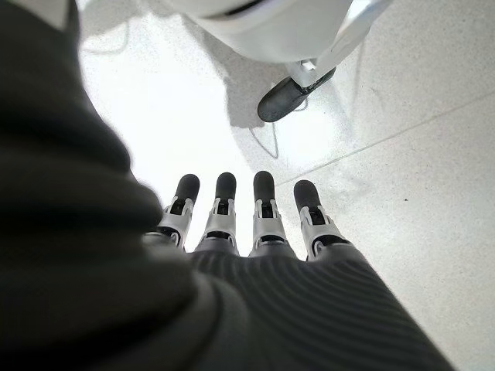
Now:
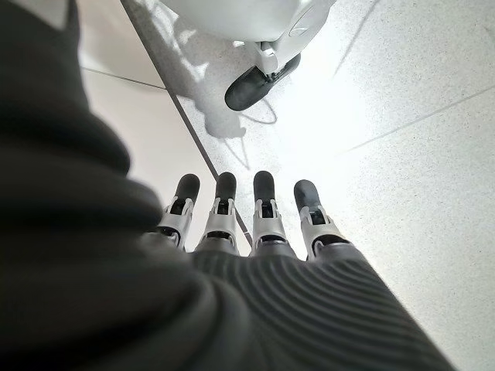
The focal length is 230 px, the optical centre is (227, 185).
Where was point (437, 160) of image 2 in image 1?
[335, 202]
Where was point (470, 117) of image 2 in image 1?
[362, 166]
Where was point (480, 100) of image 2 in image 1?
[370, 153]
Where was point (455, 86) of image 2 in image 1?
[346, 140]
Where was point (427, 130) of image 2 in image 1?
[324, 177]
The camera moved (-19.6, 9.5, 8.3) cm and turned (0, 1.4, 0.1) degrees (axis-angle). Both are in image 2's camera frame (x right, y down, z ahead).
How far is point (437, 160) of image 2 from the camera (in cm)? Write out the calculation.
In image 1: (335, 202)
Lens distortion: small
With the camera's turn undone = (335, 202) rotated by (0, -1.4, -0.1) degrees = (328, 202)
Shift in x = 328 - 437 = -109 px
Pixels from centre = 328 - 227 = 101 px
Depth = (focal length * move right - pixels from centre * move ahead) / shift = (230 * (-19.6) - 101 * 8.3) / (-109) = (-4508 - 838.3) / (-109) = -5346.3 / (-109) = 49.0 cm
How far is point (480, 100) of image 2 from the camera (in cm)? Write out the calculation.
In image 1: (370, 153)
Lens distortion: too large to triangulate
Estimated depth ≈ 44.9 cm
